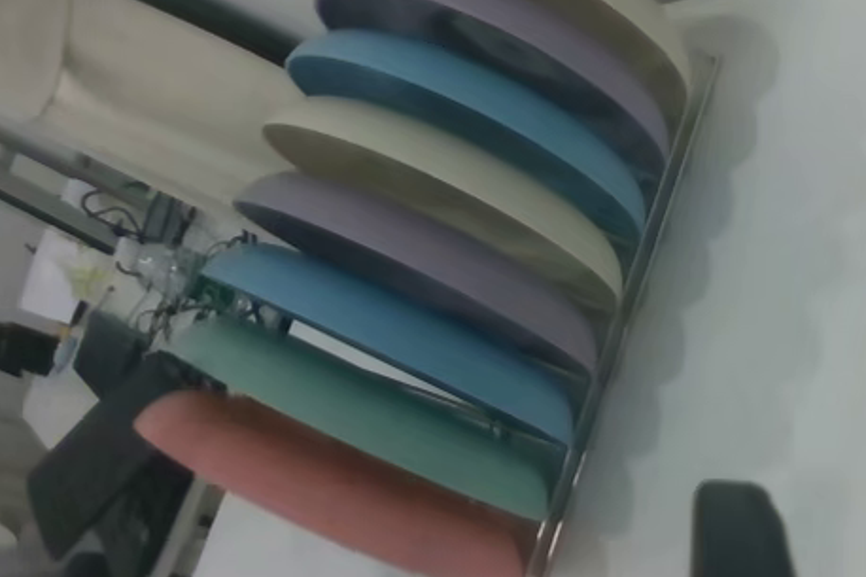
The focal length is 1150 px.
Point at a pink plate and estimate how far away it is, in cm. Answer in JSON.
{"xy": [339, 490], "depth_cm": 49.4}
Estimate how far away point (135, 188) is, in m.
2.11
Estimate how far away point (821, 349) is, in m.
0.47
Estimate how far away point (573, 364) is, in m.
0.53
